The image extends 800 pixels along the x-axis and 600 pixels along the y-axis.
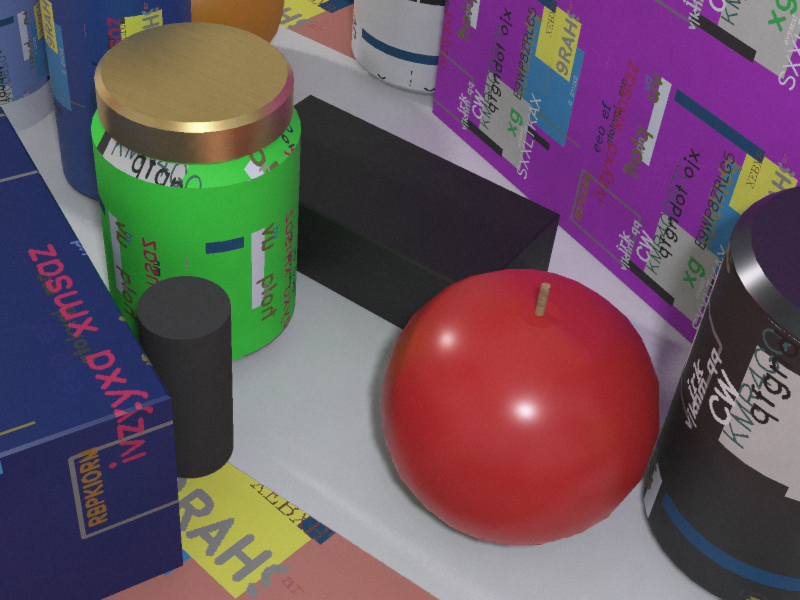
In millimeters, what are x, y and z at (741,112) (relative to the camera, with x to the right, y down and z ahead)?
(108, -59, 374)

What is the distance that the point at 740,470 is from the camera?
0.316 metres

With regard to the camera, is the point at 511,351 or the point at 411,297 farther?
the point at 411,297

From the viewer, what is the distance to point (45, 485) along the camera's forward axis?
292 millimetres

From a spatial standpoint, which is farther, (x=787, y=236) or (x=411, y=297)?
(x=411, y=297)

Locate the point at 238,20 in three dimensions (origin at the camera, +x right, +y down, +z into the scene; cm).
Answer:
(-6.7, -11.6, 49.0)

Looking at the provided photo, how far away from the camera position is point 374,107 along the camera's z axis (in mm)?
528

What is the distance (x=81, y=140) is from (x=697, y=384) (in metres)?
0.246

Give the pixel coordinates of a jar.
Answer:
(200, 171)

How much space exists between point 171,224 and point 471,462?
117 mm

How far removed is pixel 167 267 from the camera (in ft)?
1.206

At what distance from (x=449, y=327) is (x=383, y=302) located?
97 mm

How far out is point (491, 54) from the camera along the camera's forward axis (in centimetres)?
47.5

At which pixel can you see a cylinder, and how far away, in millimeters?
[192,367], 335 millimeters

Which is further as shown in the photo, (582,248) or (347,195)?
(582,248)

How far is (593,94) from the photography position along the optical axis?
431 millimetres

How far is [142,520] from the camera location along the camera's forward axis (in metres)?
0.321

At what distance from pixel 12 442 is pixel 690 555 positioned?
0.194 metres

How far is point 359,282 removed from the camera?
1.392 feet
